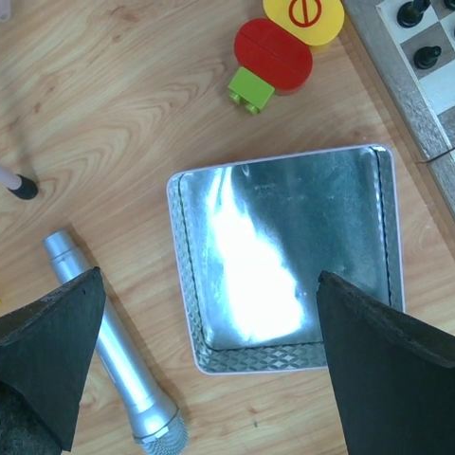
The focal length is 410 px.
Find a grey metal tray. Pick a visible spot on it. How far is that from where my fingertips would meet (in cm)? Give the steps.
Where the fingertips would meet: pixel (209, 279), depth ≈ 14.9 cm
Grey metal tray: pixel (281, 218), depth ≈ 35.9 cm
Forward = object depth − fingertip depth = 35.9 − 14.9 = 21.0 cm
Right of the fingertips ≈ 6.0 cm
Down from the fingertips ≈ -2.9 cm
Straight-line distance = √(forward² + right² + down²) = √(21.0² + 6.0² + (-2.9)²) = 22.0 cm
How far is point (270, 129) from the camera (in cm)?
34.9
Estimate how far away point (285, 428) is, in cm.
39.7
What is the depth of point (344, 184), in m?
0.34
